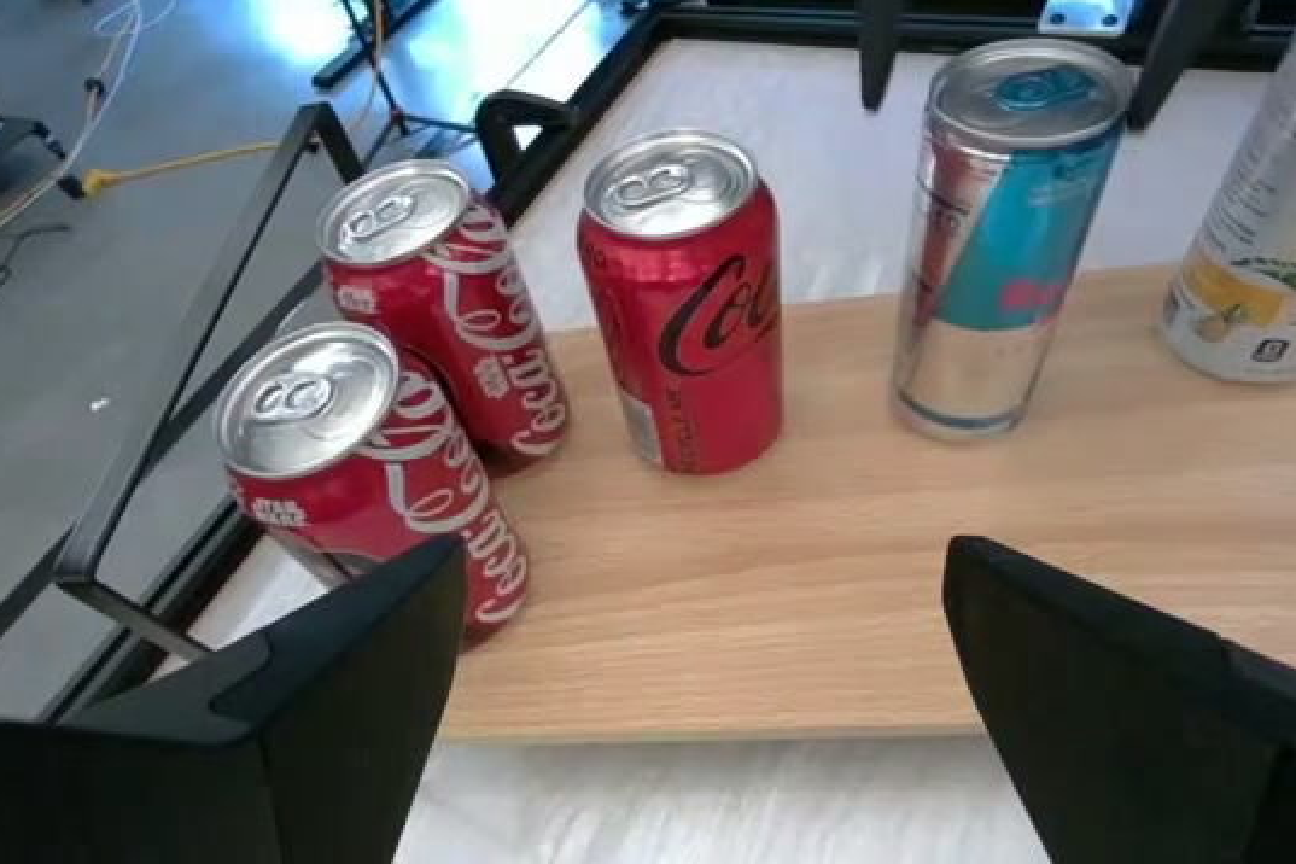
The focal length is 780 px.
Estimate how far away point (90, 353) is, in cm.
196.7
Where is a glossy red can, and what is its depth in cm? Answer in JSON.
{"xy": [358, 479], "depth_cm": 20.3}
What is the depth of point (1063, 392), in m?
0.31
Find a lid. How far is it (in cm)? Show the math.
Location: (305, 401)
Opposite edges: (220, 443), (397, 355)
Apparent size = sqrt((397 - 220)^2 + (443 - 355)^2) = 198 px
True size ≈ 5.3 cm
Depth = focal length * true size / apparent size = 780 * 5.3 / 198 = 20.9 cm
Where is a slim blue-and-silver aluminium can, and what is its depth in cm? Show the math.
Location: (1029, 95)
Opposite edges: (914, 219), (1077, 256)
Apparent size = sqrt((1077 - 914)^2 + (256 - 219)^2) = 167 px
True size ≈ 4.9 cm
Depth = focal length * true size / apparent size = 780 * 4.9 / 167 = 22.9 cm
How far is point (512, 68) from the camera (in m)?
2.43
